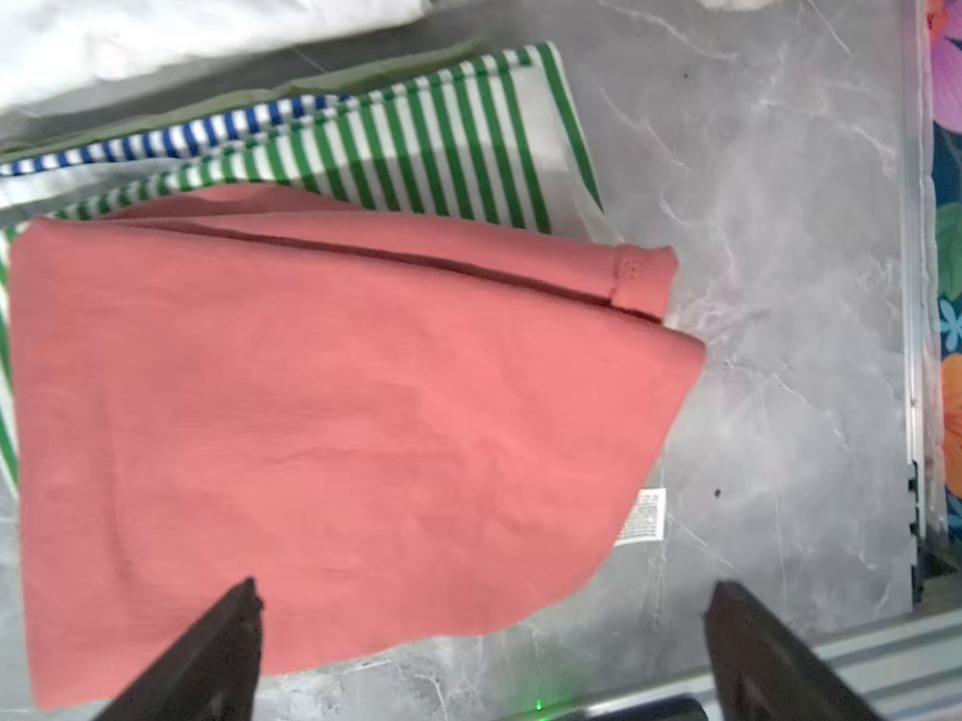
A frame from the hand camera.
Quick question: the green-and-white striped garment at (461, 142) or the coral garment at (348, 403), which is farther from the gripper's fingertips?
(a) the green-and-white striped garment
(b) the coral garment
(a)
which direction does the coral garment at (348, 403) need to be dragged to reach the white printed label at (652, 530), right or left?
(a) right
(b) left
(a)
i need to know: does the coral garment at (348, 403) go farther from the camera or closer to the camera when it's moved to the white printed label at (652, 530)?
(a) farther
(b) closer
(a)
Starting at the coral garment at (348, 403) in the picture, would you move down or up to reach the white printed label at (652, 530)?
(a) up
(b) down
(b)
